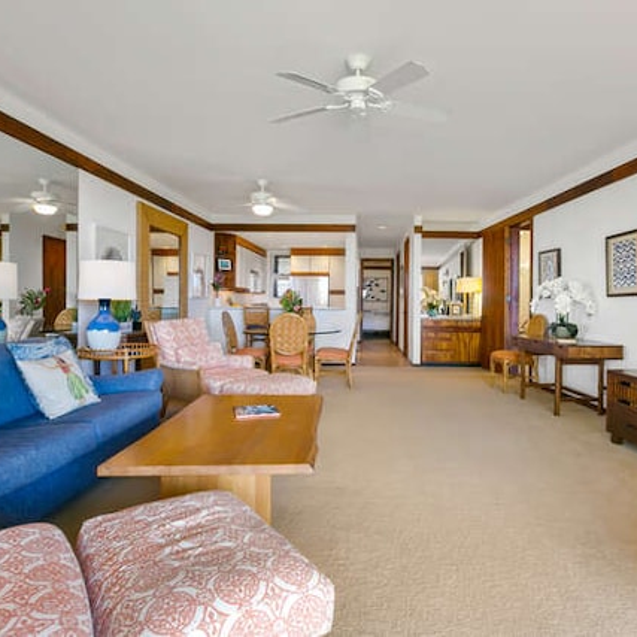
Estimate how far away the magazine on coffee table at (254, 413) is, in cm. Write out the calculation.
Endpoints: (233, 413), (279, 410)
True size ≈ 24.9 cm
Size in the image = √((279 − 233)² + (413 − 410)²) = 46 px
Focal length ≈ 430 px
Depth = focal length × true size ÷ size in the image = 430 × 24.9 ÷ 46 = 232.8 cm
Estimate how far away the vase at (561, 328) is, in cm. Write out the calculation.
Endpoints: (548, 327), (578, 328)
True size ≈ 30.4 cm
Size in the image = √((578 − 548)² + (328 − 327)²) = 30 px
Depth = focal length × true size ÷ size in the image = 430 × 30.4 ÷ 30 = 435.7 cm
